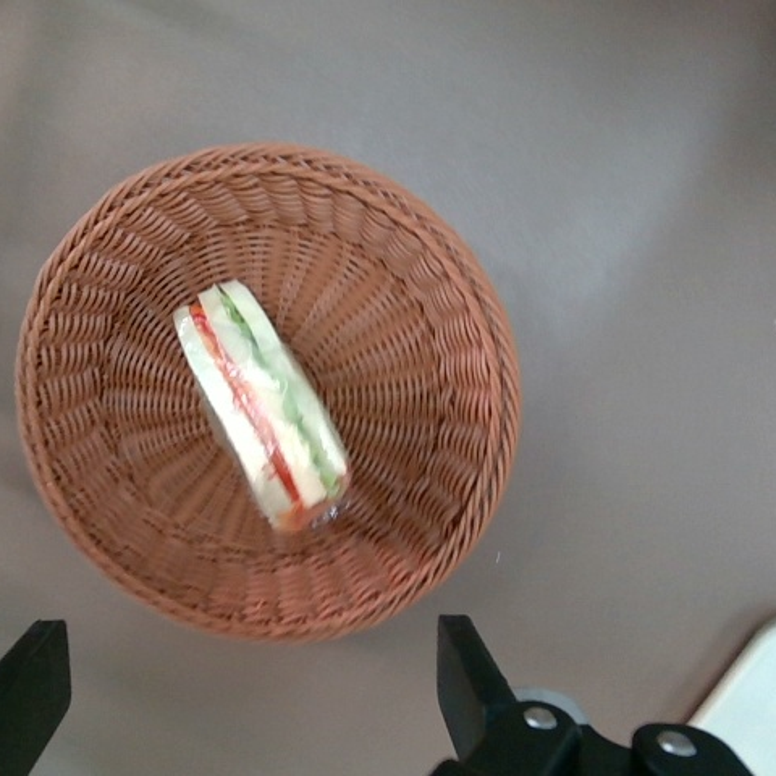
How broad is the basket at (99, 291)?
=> Close to 29.3cm.
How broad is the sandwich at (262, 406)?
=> Close to 5.1cm.
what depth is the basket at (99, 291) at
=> Roughly 38.5cm from the viewpoint.
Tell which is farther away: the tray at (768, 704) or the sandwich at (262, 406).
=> I think the tray.
